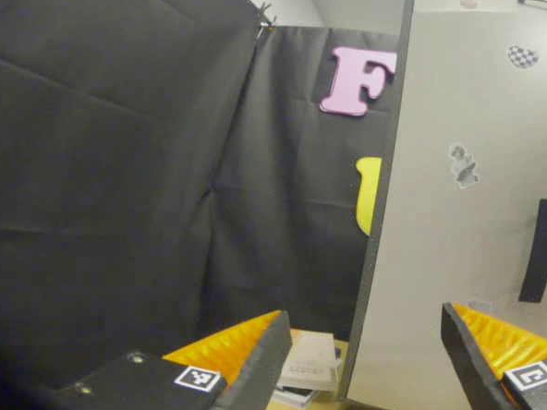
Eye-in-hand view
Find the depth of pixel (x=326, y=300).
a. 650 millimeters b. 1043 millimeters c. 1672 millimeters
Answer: b
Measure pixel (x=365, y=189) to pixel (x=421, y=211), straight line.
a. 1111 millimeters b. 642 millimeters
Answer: b
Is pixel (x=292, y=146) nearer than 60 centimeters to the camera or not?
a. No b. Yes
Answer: a
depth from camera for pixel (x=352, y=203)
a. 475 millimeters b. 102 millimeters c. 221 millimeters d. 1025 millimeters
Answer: d
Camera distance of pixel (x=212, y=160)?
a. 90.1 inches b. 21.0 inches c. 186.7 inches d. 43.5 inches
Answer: d
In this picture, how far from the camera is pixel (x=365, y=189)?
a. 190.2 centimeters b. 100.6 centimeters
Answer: b
